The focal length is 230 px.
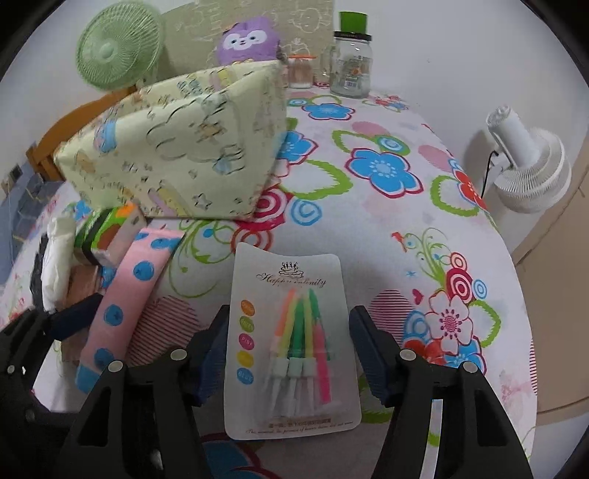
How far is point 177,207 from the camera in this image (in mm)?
157

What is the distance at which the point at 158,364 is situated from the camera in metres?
0.064

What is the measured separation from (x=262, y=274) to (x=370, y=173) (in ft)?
0.471

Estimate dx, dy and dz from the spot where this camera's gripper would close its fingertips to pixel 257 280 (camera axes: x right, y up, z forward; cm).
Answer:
(-2.2, 2.0, 0.7)

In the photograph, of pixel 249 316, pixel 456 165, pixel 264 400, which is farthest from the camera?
pixel 456 165

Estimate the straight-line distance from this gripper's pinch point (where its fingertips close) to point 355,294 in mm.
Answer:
39

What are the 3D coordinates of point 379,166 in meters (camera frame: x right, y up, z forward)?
(0.089, 0.088, 0.208)

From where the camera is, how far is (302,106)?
31.5cm

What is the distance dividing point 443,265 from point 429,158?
16.1 cm

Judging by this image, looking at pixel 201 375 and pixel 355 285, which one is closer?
pixel 201 375

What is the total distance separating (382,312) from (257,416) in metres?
0.091

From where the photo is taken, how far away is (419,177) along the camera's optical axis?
19.9 centimetres

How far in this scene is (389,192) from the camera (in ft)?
0.605

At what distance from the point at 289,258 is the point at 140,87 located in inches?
28.60

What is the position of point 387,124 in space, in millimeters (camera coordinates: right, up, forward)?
(141, 190, 276)

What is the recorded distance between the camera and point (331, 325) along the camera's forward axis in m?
0.120

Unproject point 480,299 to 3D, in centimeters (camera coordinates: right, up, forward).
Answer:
(13.9, -3.4, 12.1)

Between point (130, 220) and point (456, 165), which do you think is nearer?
point (130, 220)

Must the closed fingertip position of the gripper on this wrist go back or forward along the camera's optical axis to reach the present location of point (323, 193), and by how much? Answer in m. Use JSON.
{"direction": "forward", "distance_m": 0.055}

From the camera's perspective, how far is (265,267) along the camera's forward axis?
0.142 metres

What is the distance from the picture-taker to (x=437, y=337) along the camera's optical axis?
11.1cm

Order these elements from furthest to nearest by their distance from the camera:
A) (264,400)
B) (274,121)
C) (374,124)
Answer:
1. (374,124)
2. (274,121)
3. (264,400)

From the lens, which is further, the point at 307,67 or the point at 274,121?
the point at 307,67

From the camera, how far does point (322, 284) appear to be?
0.445 ft

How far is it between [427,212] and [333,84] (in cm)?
34.6

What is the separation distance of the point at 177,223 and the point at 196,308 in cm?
8.3

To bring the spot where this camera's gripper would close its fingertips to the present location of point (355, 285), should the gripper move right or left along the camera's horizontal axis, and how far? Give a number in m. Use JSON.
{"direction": "right", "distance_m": 0.038}
